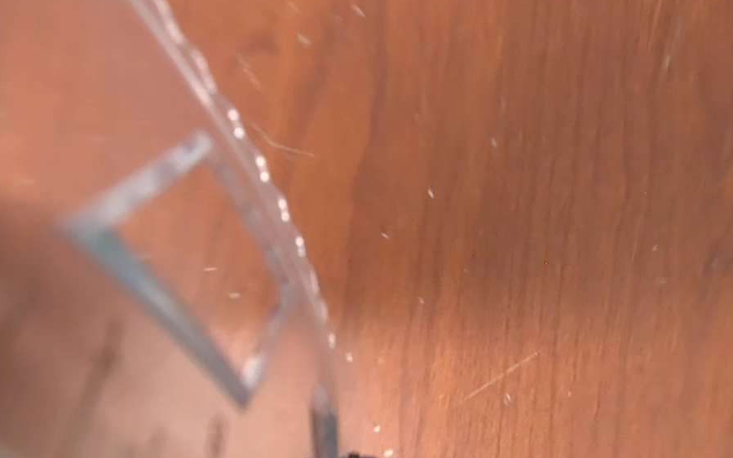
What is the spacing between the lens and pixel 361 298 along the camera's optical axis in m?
0.160

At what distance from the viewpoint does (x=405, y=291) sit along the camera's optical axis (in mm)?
162

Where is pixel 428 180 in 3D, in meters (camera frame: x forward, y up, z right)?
(0.159, 0.014, 0.017)

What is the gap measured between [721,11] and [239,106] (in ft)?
0.484

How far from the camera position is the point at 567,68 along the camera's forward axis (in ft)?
0.529

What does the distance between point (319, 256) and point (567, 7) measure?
9.9 cm

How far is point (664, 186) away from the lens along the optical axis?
172 millimetres

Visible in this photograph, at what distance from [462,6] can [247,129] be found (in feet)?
0.227

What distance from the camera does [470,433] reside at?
0.172 m

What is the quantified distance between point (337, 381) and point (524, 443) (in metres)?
0.061

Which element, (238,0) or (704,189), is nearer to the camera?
(238,0)

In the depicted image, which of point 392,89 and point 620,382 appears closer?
point 392,89

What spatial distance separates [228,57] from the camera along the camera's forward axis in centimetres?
14.5

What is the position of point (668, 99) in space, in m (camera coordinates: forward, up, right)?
(0.168, 0.037, 0.091)

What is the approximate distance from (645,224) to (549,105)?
47mm

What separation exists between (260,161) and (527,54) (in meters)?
0.082

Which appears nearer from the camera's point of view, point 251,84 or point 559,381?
point 251,84

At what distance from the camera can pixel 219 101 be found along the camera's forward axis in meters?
0.147

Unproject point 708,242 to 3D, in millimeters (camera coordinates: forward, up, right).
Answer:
(177, -3, 106)

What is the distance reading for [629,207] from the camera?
17.1 cm

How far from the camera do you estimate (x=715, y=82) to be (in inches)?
6.69
